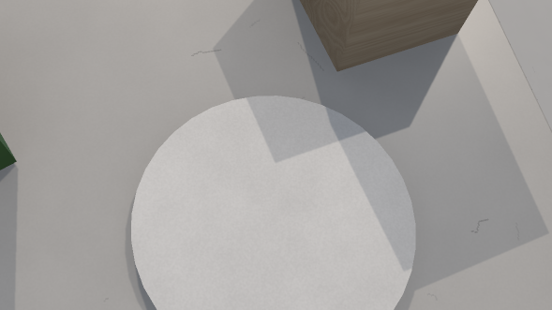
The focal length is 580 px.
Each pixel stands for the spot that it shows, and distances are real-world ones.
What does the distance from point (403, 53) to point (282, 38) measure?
0.046m

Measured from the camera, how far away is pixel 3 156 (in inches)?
7.14

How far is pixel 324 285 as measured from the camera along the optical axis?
0.581 ft

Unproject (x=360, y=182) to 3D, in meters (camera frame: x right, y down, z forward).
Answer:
(0.028, 0.009, 0.192)

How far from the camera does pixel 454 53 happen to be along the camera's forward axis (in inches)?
8.73

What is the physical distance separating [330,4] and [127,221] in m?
0.099

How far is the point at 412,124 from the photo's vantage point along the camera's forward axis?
208 millimetres

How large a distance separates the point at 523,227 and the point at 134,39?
0.151m

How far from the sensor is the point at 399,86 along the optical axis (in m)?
0.214

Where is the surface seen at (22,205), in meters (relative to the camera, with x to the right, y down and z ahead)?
(-0.080, 0.016, 0.183)

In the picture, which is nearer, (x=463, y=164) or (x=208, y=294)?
(x=208, y=294)

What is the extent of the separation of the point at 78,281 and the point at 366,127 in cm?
10.8

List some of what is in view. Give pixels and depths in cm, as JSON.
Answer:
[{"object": "coaster", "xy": [273, 218], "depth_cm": 18.4}]

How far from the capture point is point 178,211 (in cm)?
18.3

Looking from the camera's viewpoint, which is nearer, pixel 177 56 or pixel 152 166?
pixel 152 166

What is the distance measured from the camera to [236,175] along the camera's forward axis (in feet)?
0.621

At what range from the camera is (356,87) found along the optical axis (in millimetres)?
212
